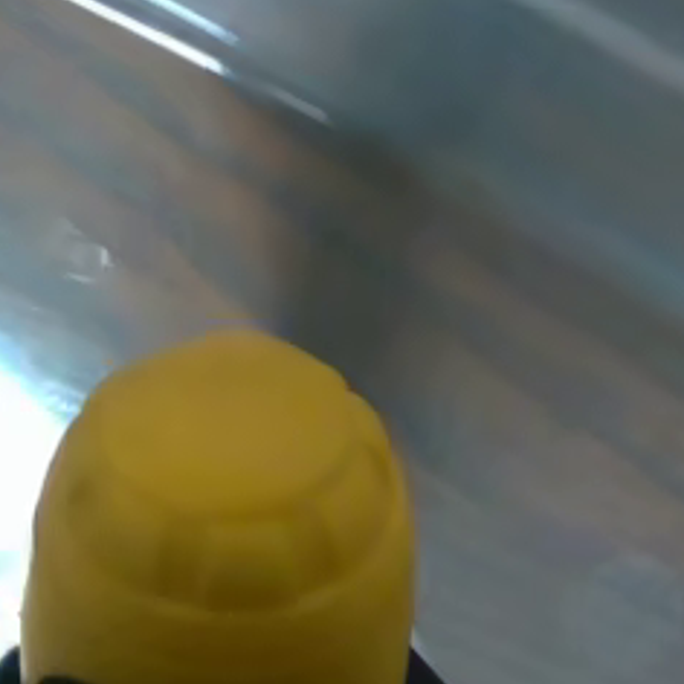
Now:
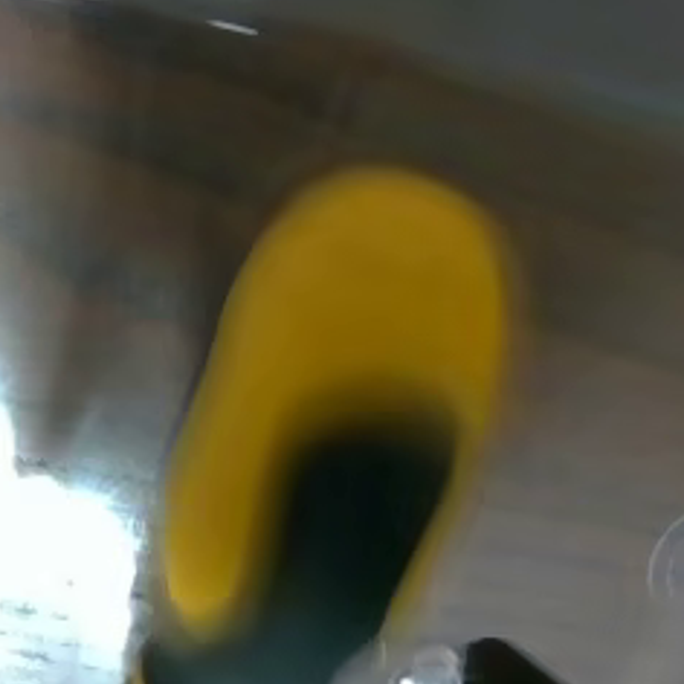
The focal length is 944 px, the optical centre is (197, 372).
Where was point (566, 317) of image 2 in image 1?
[554, 398]
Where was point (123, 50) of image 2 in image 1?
[301, 140]
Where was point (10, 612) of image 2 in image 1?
hidden
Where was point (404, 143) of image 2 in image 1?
[473, 250]
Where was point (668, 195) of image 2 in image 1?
[640, 330]
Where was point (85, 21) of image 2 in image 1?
[281, 115]
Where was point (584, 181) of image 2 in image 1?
[586, 306]
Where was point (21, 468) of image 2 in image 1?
hidden
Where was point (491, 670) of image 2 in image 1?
on the gripper
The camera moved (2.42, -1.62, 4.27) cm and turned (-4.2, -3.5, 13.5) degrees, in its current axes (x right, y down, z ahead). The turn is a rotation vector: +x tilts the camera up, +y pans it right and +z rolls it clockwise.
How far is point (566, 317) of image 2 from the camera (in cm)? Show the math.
Same point in image 1: (554, 398)
Lens distortion: small
With the camera's turn undone = (554, 398) rotated by (4.2, 3.5, -13.5) degrees = (610, 236)
Shift in y = 236 − 317 = -81 px
Pixels from centre = 236 − 372 = -136 px
Depth = (focal length × move down − pixels from centre × move ahead) ÷ shift = (944 × (-1.62) − (-136) × 4.27) ÷ (-81) = (-1529.28 − (-580.72)) ÷ (-81) = -948.56 ÷ (-81) = 11.7 cm
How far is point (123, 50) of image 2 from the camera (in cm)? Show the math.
Same point in image 1: (301, 140)
Lens distortion: small
With the camera's turn undone = (301, 140) rotated by (4.2, 3.5, -13.5) degrees = (295, 38)
Shift in x = 295 − 123 = 172 px
Pixels from centre = 295 − 197 = 98 px
Depth = (focal length × move right − pixels from centre × move ahead) ÷ shift = (944 × 2.42 − 98 × 4.27) ÷ 172 = (2284.48 − 418.46) ÷ 172 = 1866.02 ÷ 172 = 10.8 cm
